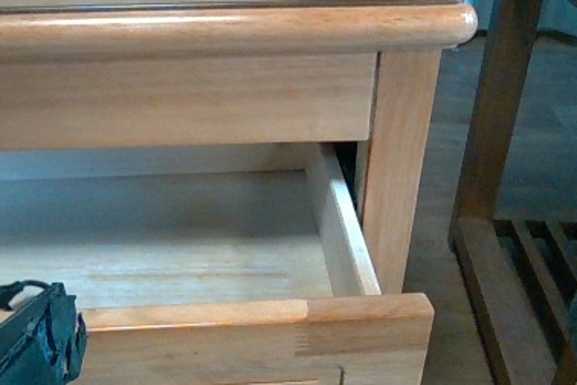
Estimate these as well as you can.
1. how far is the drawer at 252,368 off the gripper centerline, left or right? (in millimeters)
11 millimeters left, roughly.
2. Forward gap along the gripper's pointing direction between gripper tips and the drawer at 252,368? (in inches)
Roughly 4.8 inches.
